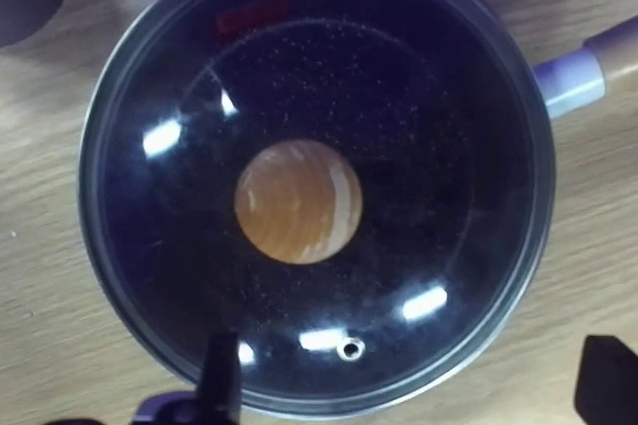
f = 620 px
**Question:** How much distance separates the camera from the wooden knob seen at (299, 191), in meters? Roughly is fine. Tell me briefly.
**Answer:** Measured from the camera, the wooden knob seen at (299, 191) is 0.18 meters away.

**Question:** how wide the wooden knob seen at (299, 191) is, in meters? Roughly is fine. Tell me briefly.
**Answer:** To fit around the wooden knob seen at (299, 191), the fingers should spread 0.04 meters.

